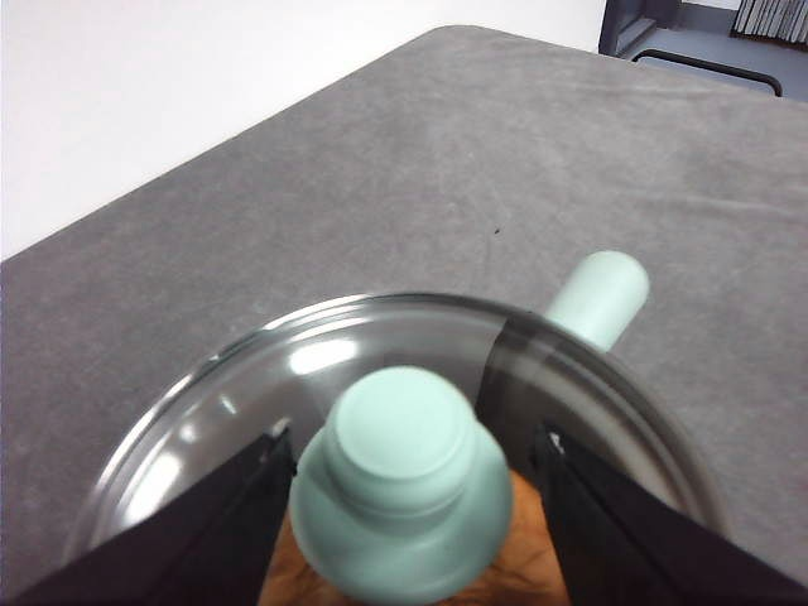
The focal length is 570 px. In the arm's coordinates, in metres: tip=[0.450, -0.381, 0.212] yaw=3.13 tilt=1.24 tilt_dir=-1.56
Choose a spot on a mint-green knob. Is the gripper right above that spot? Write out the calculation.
Mint-green knob: at (402, 480)
Where the gripper would land: (418, 441)
Offset right in the picture ≈ -0.003 m
Offset up in the picture ≈ -0.015 m
Picture right, in the arm's axes = (cos(yaw), sin(yaw)) = (cos(3.13), sin(3.13)) = (-1.000, 0.012)
Picture up, in the arm's axes = (-sin(yaw), cos(yaw)) = (-0.012, -1.000)
Move = offset right * picture right + offset up * picture up = -0.003 * (-1.000, 0.012) + (-0.015) * (-0.012, -1.000) = (0.003, 0.015) m
Target = tip + move = (0.450, -0.381) + (0.003, 0.015) = (0.453, -0.366) m
Length of the move = sqrt(0.003^2 + 0.015^2) = 0.015 m
Lined up (within 0.02 m)? 0.015 < 0.02, so yes
